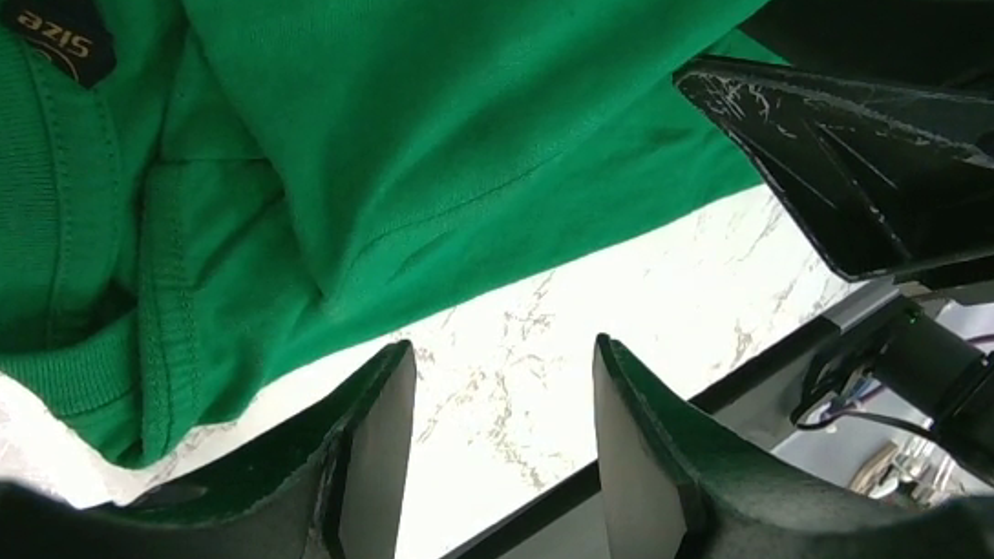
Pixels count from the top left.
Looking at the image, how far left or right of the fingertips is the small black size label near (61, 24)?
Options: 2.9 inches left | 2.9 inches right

2.9 inches left

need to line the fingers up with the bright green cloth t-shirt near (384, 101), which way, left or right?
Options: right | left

left

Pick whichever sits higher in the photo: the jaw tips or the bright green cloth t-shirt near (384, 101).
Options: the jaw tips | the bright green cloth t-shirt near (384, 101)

the bright green cloth t-shirt near (384, 101)

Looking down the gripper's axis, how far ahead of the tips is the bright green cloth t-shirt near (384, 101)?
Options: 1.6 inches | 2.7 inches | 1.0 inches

1.6 inches

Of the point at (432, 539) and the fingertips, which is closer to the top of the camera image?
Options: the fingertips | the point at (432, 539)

the fingertips

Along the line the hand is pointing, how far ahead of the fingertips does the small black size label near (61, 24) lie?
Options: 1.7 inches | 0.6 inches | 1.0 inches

1.0 inches

